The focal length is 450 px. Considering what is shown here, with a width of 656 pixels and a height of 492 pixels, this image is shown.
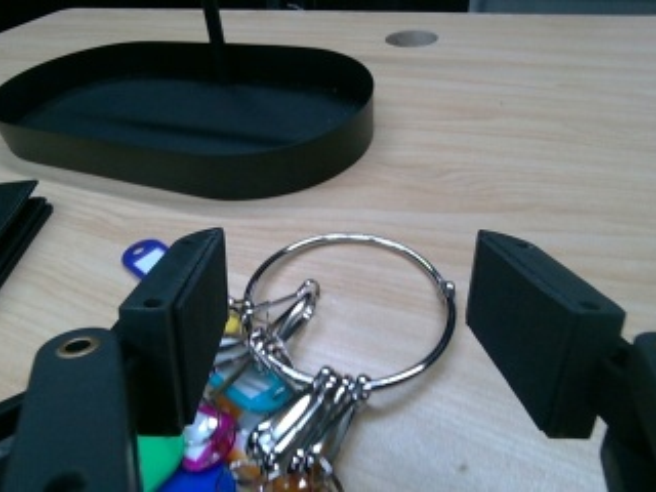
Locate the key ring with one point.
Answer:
(345, 238)

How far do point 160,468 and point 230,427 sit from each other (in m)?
0.023

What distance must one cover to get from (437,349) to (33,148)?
0.286m

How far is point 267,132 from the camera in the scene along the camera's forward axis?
30.2 centimetres

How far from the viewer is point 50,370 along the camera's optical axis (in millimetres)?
62

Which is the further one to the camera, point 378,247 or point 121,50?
point 121,50

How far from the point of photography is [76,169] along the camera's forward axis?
0.283 meters

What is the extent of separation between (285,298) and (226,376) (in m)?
0.042

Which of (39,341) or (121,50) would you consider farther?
(121,50)

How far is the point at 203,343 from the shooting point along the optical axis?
84 millimetres

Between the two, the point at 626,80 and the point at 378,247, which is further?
the point at 626,80

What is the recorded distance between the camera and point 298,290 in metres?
0.186

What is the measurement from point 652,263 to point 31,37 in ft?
2.188

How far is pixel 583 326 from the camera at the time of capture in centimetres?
7.2

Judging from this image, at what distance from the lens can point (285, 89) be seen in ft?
1.150

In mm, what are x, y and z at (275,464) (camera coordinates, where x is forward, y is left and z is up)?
(125, 15, -62)

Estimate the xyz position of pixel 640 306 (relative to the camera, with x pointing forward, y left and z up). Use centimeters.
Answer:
(17.8, -12.2, -2.4)

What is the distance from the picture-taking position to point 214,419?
0.470 feet
